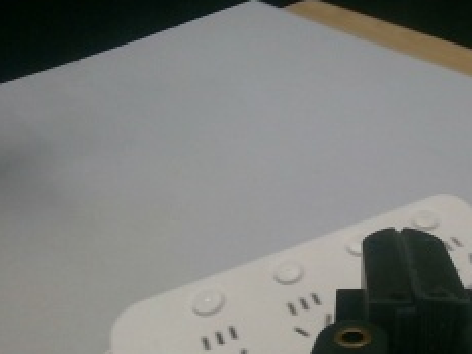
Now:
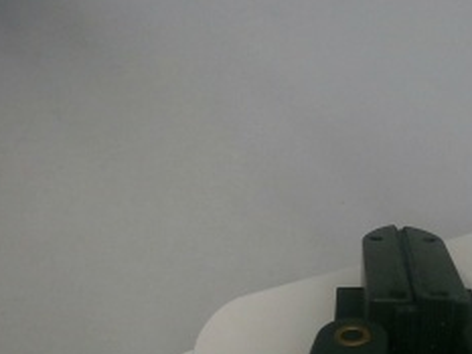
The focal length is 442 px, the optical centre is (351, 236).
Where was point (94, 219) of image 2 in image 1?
[51, 293]
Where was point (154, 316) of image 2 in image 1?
[90, 337]
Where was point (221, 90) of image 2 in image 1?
[134, 214]
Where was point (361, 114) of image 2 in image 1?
[219, 216]
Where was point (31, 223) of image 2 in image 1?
[10, 301]
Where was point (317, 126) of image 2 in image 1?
[192, 225]
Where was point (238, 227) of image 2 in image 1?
[142, 284]
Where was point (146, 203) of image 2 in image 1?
[85, 280]
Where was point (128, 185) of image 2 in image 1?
[74, 272]
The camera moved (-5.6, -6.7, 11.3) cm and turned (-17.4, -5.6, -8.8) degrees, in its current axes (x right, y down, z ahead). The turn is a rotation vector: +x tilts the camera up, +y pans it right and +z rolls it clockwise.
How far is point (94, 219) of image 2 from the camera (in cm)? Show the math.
In image 1: (51, 293)
Lens distortion: small
With the camera's turn undone = (51, 293) rotated by (17.4, 5.6, 8.8) degrees = (110, 117)
Shift in y = 117 - 219 = -102 px
Pixels from centre = 117 - 236 = -119 px
Depth = (focal length * move down - pixels from centre * move ahead) / shift = (442 * (-6.7) - (-119) * 11.3) / (-102) = (-2961.4 - (-1344.7)) / (-102) = -1616.7 / (-102) = 15.8 cm
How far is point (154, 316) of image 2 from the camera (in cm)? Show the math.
In image 1: (90, 337)
Lens distortion: small
With the camera's turn undone = (90, 337) rotated by (17.4, 5.6, 8.8) degrees = (146, 164)
Shift in y = 164 - 316 = -152 px
Pixels from centre = 164 - 236 = -72 px
Depth = (focal length * move down - pixels from centre * move ahead) / shift = (442 * (-6.7) - (-72) * 11.3) / (-152) = (-2961.4 - (-813.6)) / (-152) = -2147.8 / (-152) = 14.1 cm
